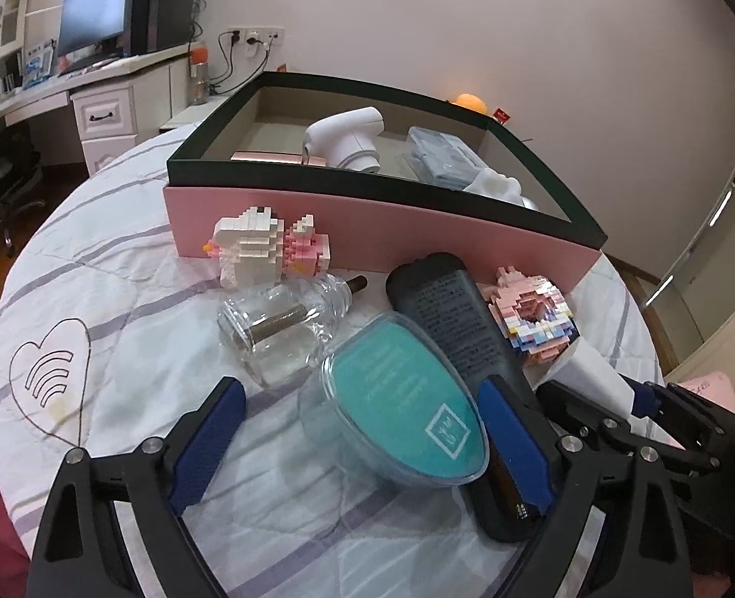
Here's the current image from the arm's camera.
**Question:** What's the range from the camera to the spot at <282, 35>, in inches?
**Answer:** 36.2

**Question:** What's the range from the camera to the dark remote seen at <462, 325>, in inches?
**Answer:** 5.7

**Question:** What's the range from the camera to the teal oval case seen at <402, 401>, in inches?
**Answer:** 3.9

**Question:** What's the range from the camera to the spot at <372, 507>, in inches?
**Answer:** 3.9

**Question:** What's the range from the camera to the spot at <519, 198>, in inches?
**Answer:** 6.9

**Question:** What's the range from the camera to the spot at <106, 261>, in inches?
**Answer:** 5.3

